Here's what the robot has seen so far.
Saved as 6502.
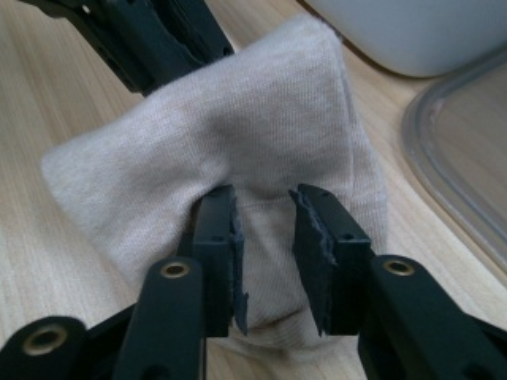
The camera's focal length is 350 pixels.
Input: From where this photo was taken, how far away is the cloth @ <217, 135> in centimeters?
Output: 8.7
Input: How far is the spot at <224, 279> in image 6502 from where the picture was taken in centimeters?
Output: 6.6
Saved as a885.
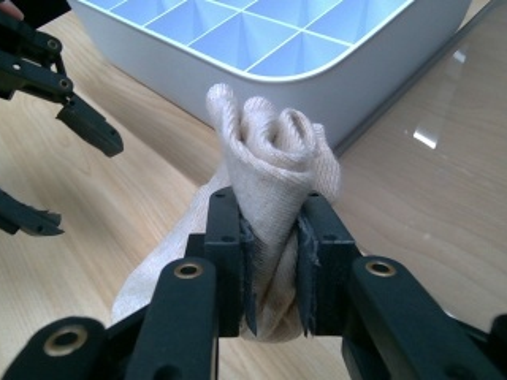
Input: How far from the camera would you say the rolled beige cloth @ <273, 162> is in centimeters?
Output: 8.2
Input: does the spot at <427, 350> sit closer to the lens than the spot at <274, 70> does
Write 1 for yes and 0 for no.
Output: 1
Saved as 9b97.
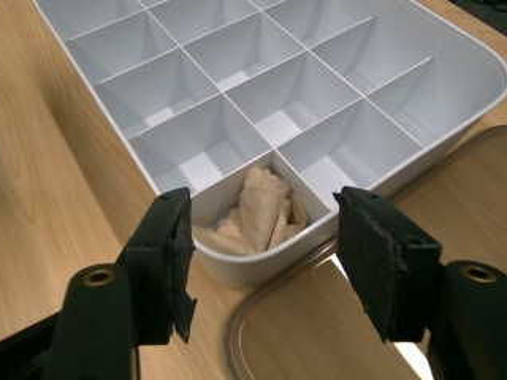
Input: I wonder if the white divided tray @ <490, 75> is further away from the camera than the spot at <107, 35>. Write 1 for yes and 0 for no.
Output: 0
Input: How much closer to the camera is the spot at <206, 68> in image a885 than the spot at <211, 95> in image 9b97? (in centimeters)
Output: 6.6
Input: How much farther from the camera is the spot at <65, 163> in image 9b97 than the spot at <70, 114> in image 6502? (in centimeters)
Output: 14.1
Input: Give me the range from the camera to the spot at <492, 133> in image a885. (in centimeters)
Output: 23.1
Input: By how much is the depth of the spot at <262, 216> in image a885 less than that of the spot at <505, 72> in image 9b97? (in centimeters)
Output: 14.4
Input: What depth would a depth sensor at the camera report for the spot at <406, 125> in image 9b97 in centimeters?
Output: 30.6
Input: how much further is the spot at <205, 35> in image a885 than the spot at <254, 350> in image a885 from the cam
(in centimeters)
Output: 8.1
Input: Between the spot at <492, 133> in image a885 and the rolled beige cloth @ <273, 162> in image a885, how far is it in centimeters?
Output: 21.4
